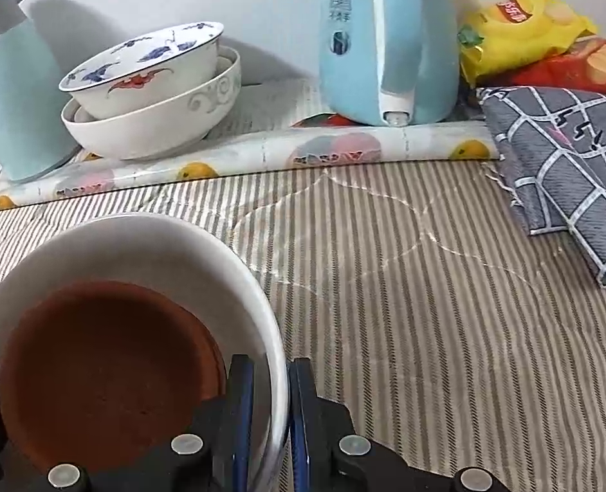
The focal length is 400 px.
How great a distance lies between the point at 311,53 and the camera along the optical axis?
0.456 meters

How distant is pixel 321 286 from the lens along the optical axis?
0.270 m

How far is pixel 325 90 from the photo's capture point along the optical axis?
0.389 meters

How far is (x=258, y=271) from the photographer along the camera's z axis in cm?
28.3

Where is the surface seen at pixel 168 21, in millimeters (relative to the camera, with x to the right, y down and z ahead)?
(-158, -278, 409)

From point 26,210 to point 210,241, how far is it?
0.378 meters

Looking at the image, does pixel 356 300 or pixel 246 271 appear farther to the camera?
pixel 356 300

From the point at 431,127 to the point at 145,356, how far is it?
0.301m

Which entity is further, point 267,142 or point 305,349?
point 267,142

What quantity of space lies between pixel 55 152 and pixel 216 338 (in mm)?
401

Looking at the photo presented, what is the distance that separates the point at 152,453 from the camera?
69 mm

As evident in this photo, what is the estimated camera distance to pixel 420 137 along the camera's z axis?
12.74 inches

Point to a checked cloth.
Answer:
(604, 176)

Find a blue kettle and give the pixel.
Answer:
(382, 22)

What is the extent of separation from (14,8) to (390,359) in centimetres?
50.5

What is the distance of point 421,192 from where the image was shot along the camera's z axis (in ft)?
1.049

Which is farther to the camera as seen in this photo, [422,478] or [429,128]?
[429,128]

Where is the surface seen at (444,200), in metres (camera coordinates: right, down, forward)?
(0.117, -0.038, 0.312)

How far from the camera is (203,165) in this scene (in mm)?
339
